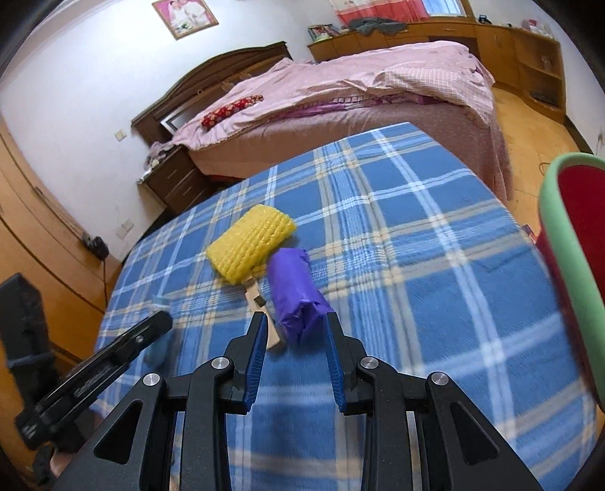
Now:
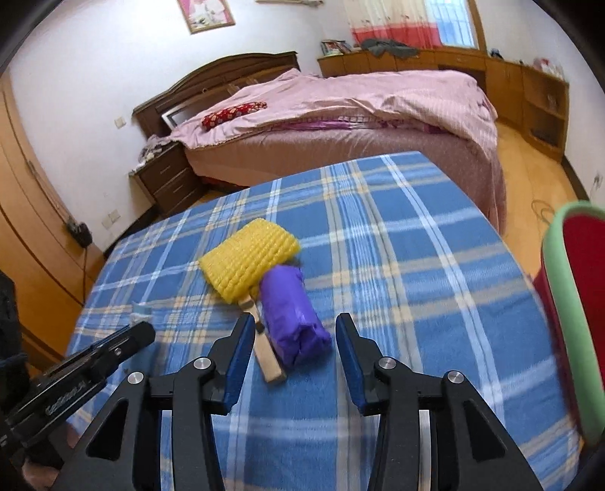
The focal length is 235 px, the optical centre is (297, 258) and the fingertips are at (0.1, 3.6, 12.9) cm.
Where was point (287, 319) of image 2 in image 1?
[290, 299]
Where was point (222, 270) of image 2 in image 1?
[225, 255]
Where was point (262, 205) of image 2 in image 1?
[261, 192]
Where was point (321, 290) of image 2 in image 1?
[315, 262]
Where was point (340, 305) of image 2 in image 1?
[333, 273]
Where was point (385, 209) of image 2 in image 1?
[375, 180]
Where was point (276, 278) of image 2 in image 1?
[280, 261]
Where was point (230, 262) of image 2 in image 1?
[232, 246]
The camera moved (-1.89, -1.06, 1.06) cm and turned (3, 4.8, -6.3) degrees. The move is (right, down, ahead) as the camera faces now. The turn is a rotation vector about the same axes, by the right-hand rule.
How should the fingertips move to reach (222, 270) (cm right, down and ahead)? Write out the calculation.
In image 1: (225, 255)
Lens distortion: small
Without the rotation = (225, 255) rotated by (-3, -4.8, 6.3) degrees = (203, 258)
Parallax in x = 203 − 222 = -19 px
Pixels from centre = 203 − 297 = -94 px
Depth = (focal length × move right − pixels from centre × move ahead) / parallax = (235 × (-1.89) − (-94) × 1.06) / (-19) = (-444.15 − (-99.64)) / (-19) = -344.51 / (-19) = 18.1 cm
Right of the camera ≈ -6.0 cm
Down from the camera ≈ 1.0 cm
From the fingertips = (right, down, depth) − fingertips = (-6.0, 1.0, 18.1) − (0.1, 3.6, 12.9) = (-6.1, -2.6, 5.2) cm
If I closed now, would that point be between the fingertips? no
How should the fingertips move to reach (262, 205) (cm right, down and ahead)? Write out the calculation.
In image 1: (261, 192)
Lens distortion: small
Without the rotation = (261, 192) rotated by (-3, -4.8, 6.3) degrees = (248, 200)
Parallax in x = 248 − 262 = -14 px
Pixels from centre = 248 − 297 = -49 px
Depth = (focal length × move right − pixels from centre × move ahead) / parallax = (235 × (-1.89) − (-49) × 1.06) / (-14) = (-444.15 − (-51.94)) / (-14) = -392.21 / (-14) = 28.0 cm
Right of the camera ≈ -4.3 cm
Down from the camera ≈ -6.5 cm
From the fingertips = (right, down, depth) − fingertips = (-4.3, -6.5, 28.0) − (0.1, 3.6, 12.9) = (-4.4, -10.1, 15.1) cm
If I closed now, would that point be between the fingertips? no
